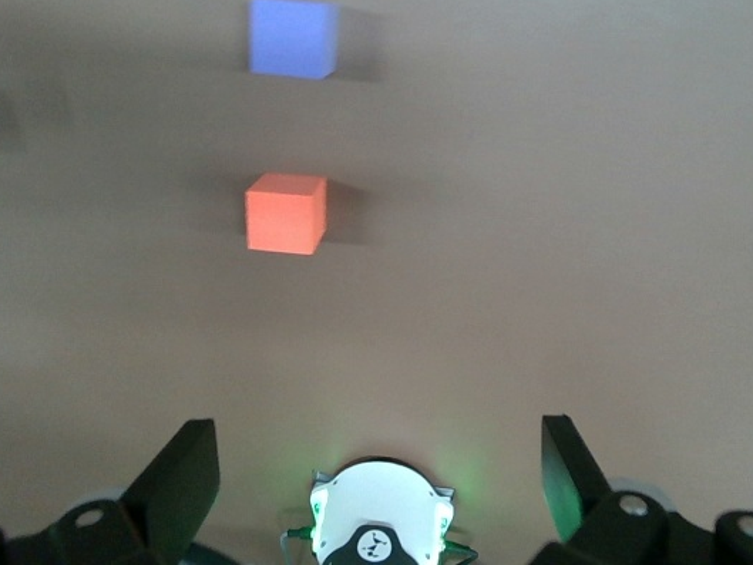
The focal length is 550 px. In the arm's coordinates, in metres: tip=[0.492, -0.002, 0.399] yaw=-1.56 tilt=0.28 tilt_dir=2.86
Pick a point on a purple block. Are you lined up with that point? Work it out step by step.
Purple block: pixel (292, 36)
Spot straight below the gripper: (434, 131)
Error right in the picture ≈ -0.115 m
Error up in the picture ≈ 0.093 m
Picture right, in the arm's axes = (cos(yaw), sin(yaw)) = (cos(-1.56), sin(-1.56)) = (0.011, -1.000)
Picture up, in the arm's axes = (-sin(yaw), cos(yaw)) = (1.000, 0.011)
Move = error right × picture right + error up × picture up = -0.115 × (0.011, -1.000) + 0.093 × (1.000, 0.011) = (0.092, 0.116) m
Goal = tip + move = (0.492, -0.002) + (0.092, 0.116) = (0.584, 0.114) m
Distance to move = √(0.092² + 0.116²) = 0.148 m
Lined up (within 0.02 m)? 0.148 ≥ 0.02, so no
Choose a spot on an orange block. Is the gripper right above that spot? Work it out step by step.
Orange block: pixel (286, 211)
Spot straight below the gripper: (434, 131)
Error right in the picture ≈ -0.136 m
Error up in the picture ≈ -0.063 m
Picture right, in the arm's axes = (cos(yaw), sin(yaw)) = (cos(-1.56), sin(-1.56)) = (0.011, -1.000)
Picture up, in the arm's axes = (-sin(yaw), cos(yaw)) = (1.000, 0.011)
Move = error right × picture right + error up × picture up = -0.136 × (0.011, -1.000) + (-0.063) × (1.000, 0.011) = (-0.064, 0.135) m
Goal = tip + move = (0.492, -0.002) + (-0.064, 0.135) = (0.428, 0.133) m
Distance to move = √((-0.064)² + 0.135²) = 0.149 m
Lined up (within 0.02 m)? 0.149 ≥ 0.02, so no
